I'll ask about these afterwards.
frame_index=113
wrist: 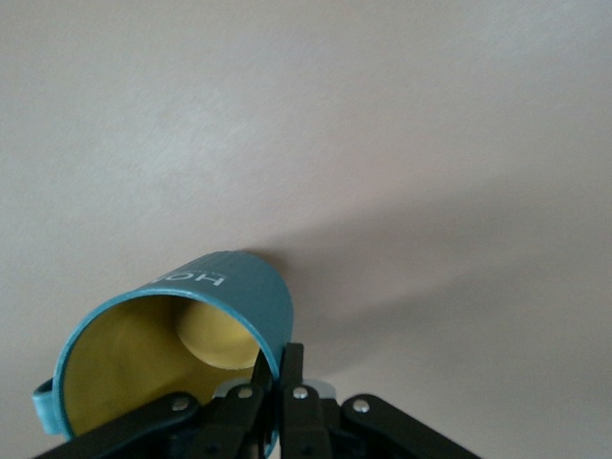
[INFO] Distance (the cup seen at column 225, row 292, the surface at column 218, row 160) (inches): 4
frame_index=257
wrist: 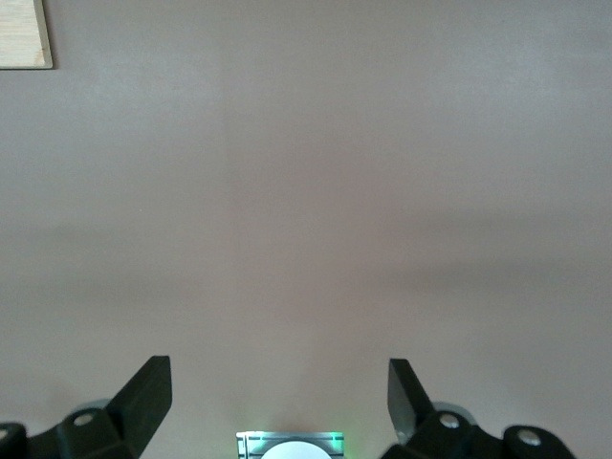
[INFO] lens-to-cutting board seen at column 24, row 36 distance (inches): 19
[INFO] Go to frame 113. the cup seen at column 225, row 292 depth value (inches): 6
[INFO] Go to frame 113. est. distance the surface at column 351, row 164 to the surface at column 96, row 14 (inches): 7
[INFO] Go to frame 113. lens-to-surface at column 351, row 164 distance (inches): 9
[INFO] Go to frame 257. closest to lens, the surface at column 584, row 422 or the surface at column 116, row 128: surface at column 116, row 128
